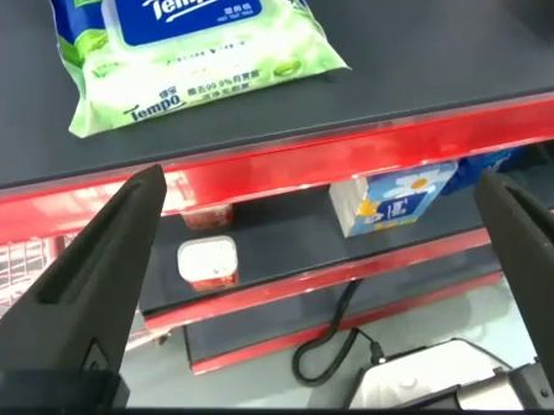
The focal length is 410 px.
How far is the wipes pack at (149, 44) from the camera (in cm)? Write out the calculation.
Actual span: about 17.6 cm
Endpoints: (66, 67), (305, 3)
Span in pixels = sqrt((305 - 66)^2 + (67 - 3)^2) = 247 px
Depth = focal length * actual span / span in pixels = 410 * 17.6 / 247 = 29.2 cm
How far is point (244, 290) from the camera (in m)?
0.677
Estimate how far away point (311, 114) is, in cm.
31.4
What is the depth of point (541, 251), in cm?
9.5
